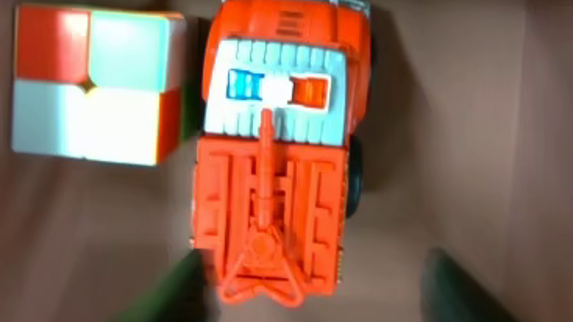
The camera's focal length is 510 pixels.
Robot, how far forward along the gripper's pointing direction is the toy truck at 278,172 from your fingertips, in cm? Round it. That'd be 4 cm.
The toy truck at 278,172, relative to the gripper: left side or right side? Left for the toy truck at 278,172.
